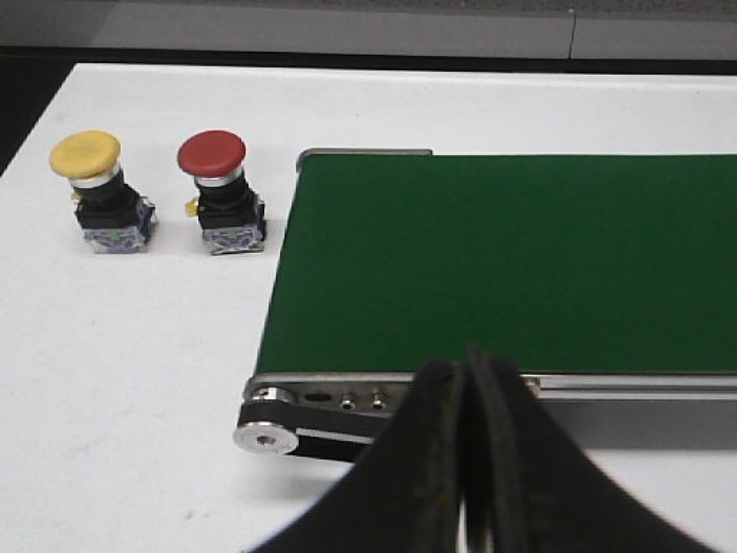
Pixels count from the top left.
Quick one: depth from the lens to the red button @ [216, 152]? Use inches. The depth is 16.2 inches.
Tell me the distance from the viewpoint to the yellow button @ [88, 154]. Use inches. I'd estimate 16.1 inches.
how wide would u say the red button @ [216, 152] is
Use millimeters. Maybe 37 millimeters.
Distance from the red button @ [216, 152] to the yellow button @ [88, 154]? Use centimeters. It comes to 7.1 centimeters.
